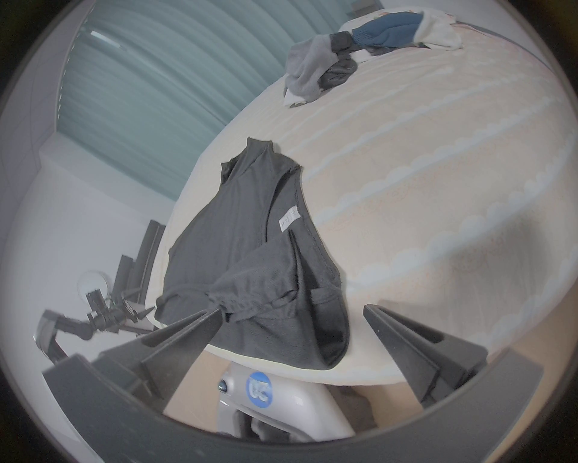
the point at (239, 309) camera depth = 16.6 cm
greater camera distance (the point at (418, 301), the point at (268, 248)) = the point at (268, 248)
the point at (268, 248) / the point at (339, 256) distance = 8.3 cm
